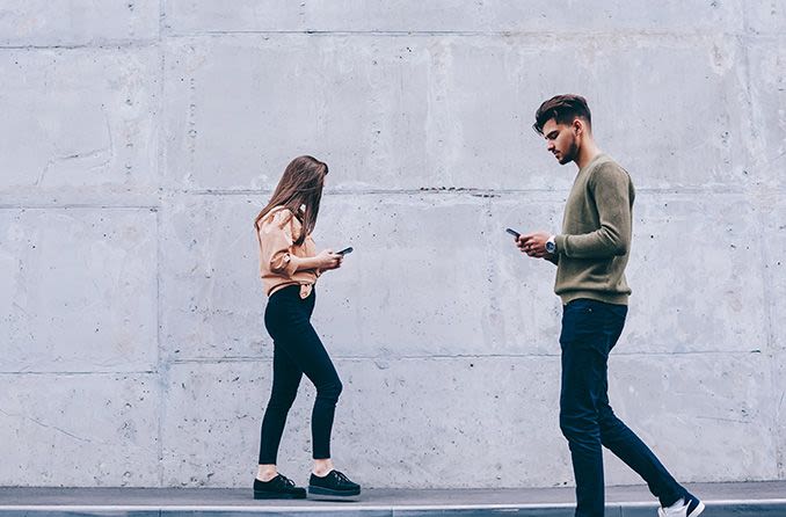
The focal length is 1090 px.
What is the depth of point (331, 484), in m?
5.89
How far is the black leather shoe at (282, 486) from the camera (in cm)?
598.8
